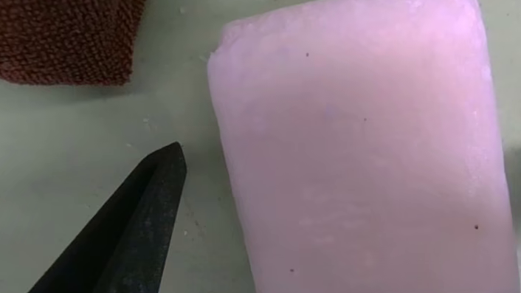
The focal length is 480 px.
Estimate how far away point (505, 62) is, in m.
0.125
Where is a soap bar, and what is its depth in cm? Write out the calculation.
Position in the image: (350, 84)
Opposite edges: (237, 209), (501, 157)
Apparent span = sqrt((501 - 237)**2 + (209 - 157)**2) = 269 px
Real span ~ 5.8 cm
Distance = focal length * real span / apparent span = 480 * 5.8 / 269 = 10.3 cm
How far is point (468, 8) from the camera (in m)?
0.098
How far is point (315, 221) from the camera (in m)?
0.102
